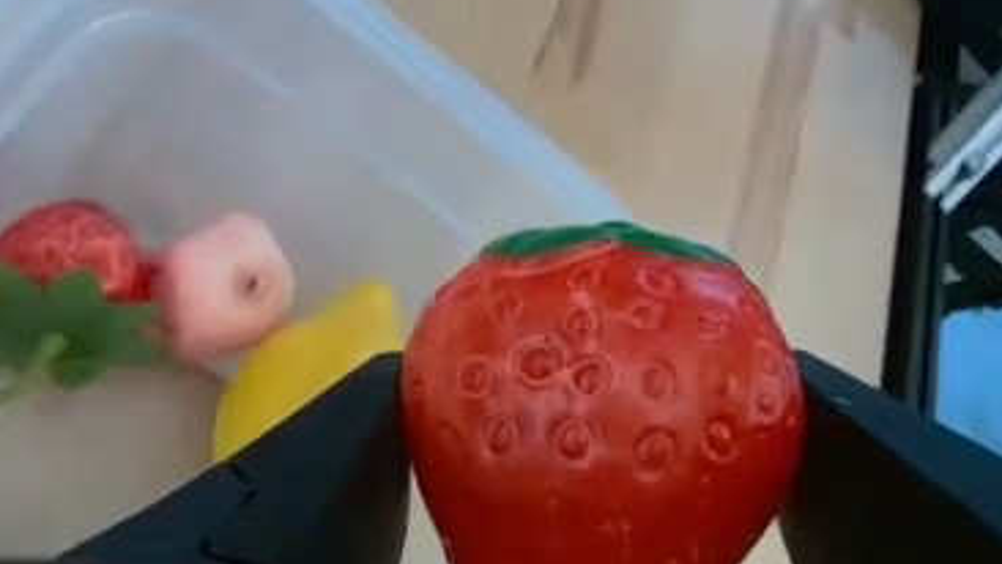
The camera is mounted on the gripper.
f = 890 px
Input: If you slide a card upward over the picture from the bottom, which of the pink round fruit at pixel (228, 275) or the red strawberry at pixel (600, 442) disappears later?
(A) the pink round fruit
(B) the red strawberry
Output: (A)
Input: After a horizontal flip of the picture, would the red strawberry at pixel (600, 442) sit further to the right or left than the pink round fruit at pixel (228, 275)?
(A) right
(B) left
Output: (B)
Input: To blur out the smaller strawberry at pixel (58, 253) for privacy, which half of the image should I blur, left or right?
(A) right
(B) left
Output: (B)
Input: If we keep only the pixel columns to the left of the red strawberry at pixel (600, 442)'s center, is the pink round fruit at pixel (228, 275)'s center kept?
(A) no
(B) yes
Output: (B)
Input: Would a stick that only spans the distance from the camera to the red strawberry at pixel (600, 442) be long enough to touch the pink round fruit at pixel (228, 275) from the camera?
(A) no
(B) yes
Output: (A)
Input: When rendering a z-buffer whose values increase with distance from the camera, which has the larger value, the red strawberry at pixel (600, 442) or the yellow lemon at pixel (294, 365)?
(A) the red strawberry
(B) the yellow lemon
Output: (B)
